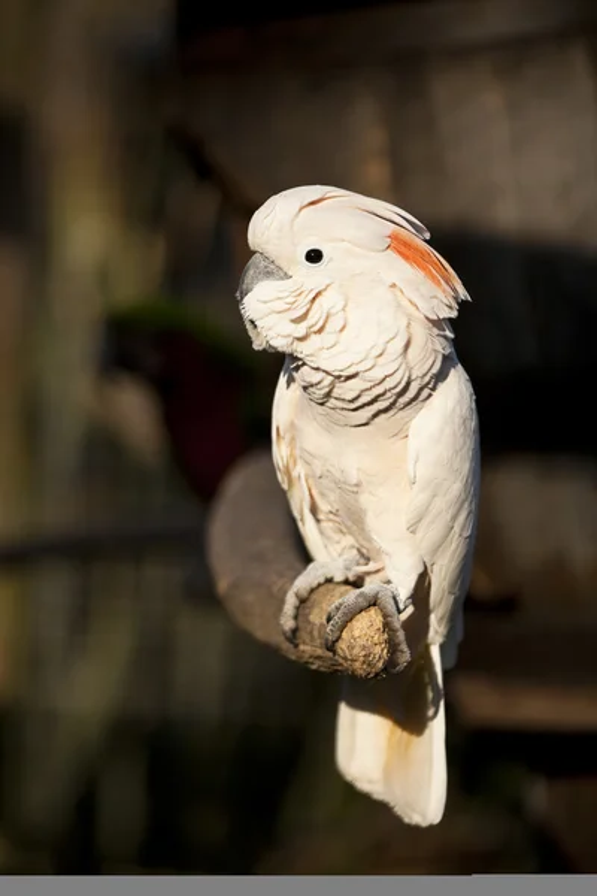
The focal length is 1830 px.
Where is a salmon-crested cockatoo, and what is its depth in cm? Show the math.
Pixel: (372, 460)
Edges: (332, 187), (421, 823)
Apparent size = √((421 − 332)² + (823 − 187)²) = 642 px
Real size ≈ 39.6 cm
Distance from the camera = focal length × real size / apparent size = 1830 × 39.6 / 642 = 112.9 cm
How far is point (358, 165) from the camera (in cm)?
155.0
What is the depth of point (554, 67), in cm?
154.7
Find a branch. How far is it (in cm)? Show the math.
Pixel: (273, 568)
Edges: (220, 490), (354, 675)
Apparent size = √((354 − 220)² + (675 − 490)²) = 228 px
Real size ≈ 16.9 cm
Distance from the camera = focal length × real size / apparent size = 1830 × 16.9 / 228 = 135.6 cm
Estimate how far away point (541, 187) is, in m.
1.525
